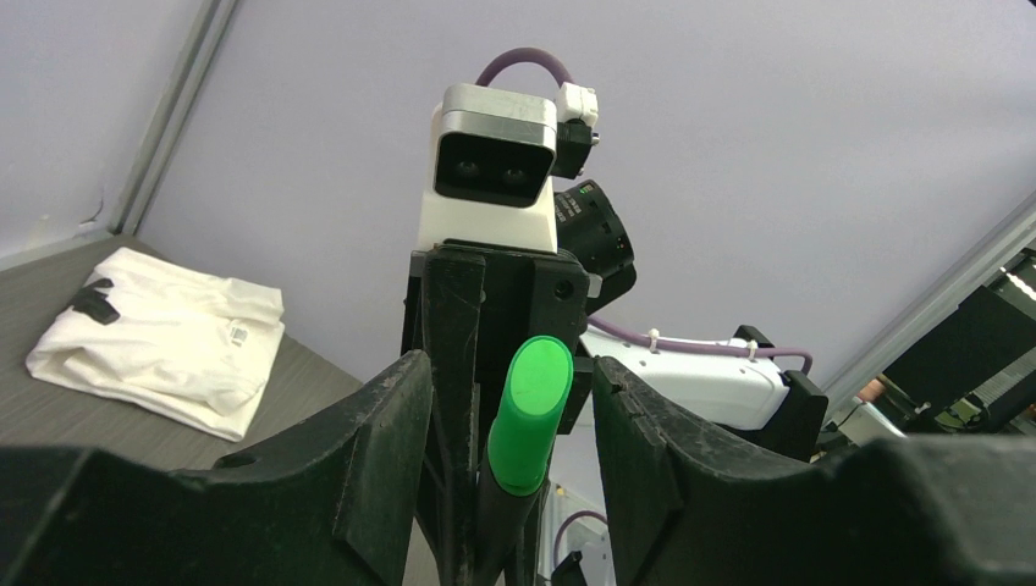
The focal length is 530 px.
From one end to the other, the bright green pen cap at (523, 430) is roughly four centimetres.
